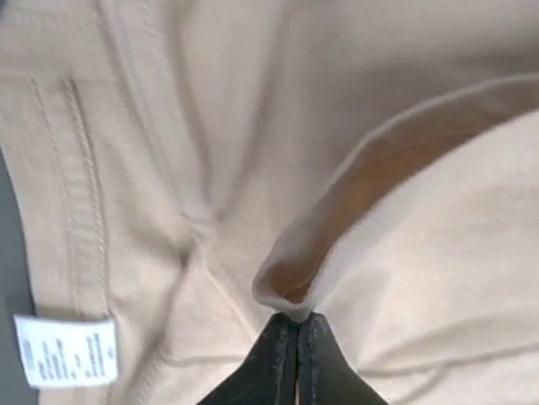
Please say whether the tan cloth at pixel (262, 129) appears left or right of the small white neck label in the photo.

right

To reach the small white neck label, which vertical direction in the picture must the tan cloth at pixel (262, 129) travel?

down

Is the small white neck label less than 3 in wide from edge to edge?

yes

